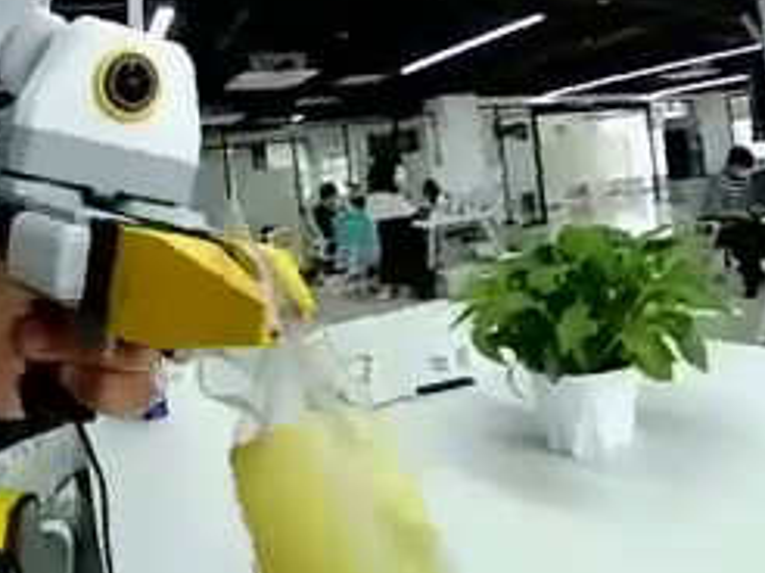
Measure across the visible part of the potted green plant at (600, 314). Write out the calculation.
Real span ≈ 24.4 cm
Opposite edges: (537, 233), (651, 378)
Span in the image = √((651 - 537)² + (378 - 233)²) = 184 px
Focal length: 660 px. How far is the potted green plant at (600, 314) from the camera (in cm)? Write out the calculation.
Depth = focal length · real span / span in the image = 660 · 24.4 / 184 = 87.5 cm
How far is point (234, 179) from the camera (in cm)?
606.6
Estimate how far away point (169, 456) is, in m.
1.008
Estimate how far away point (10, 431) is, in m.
1.283
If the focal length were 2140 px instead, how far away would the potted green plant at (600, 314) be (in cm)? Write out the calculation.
Depth = focal length · real span / span in the image = 2140 · 24.4 / 184 = 283.8 cm
